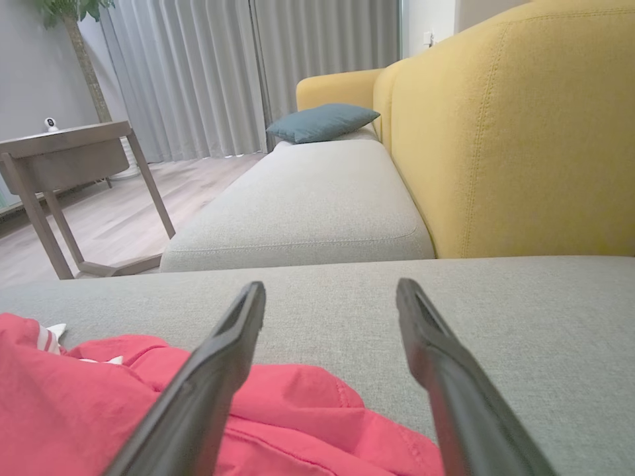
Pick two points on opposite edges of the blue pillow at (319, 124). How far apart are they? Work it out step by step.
Real size ≈ 51.0 cm
Endpoints: (277, 136), (371, 110)
Size in pixels = √((371 − 277)² + (136 − 110)²) = 98 px
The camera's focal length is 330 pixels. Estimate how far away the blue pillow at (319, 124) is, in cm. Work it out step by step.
Distance from the camera = focal length × real size / size in pixels = 330 × 51.0 / 98 = 171.7 cm
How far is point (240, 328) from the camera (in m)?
0.086
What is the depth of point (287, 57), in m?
3.289
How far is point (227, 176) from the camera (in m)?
2.815
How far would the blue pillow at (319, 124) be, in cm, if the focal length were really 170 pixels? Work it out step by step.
Distance from the camera = focal length × real size / size in pixels = 170 × 51.0 / 98 = 88.5 cm
